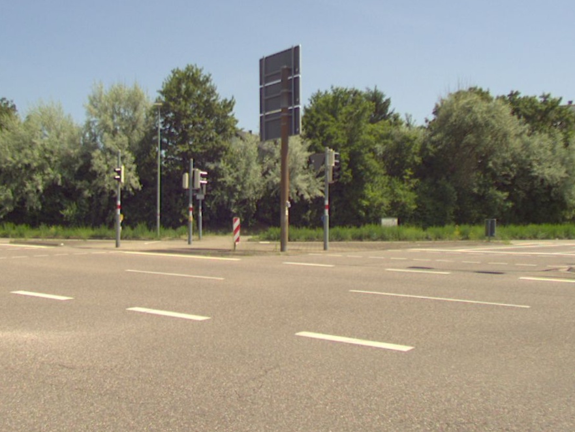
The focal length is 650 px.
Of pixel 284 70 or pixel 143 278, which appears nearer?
pixel 143 278

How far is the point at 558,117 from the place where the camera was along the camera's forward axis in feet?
160

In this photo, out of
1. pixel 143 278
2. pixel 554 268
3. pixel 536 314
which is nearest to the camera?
pixel 536 314

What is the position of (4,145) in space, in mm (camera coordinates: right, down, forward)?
(-17289, -4167, 37813)

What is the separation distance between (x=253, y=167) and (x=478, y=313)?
96.5ft

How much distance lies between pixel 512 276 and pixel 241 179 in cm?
2461

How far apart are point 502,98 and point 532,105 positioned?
1999mm

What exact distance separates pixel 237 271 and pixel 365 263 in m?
4.02

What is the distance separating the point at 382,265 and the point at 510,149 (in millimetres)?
30738

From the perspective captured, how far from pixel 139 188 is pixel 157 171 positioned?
253 centimetres

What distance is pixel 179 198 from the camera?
124ft

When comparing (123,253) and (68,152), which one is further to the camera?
(68,152)

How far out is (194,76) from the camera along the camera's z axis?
38942 millimetres

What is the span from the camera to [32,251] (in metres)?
20.6

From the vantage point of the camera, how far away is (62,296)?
1012cm

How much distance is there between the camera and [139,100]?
1490 inches

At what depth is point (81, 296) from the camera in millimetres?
10319

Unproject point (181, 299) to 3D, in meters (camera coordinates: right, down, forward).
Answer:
(-1.68, 1.28, 10.13)

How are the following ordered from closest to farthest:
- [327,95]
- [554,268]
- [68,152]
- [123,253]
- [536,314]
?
[536,314] → [554,268] → [123,253] → [68,152] → [327,95]

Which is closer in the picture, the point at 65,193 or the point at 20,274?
the point at 20,274

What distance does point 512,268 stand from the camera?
1571cm

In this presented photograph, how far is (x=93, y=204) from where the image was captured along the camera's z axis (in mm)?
37011

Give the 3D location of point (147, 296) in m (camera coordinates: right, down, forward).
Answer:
(-2.29, 1.27, 10.39)
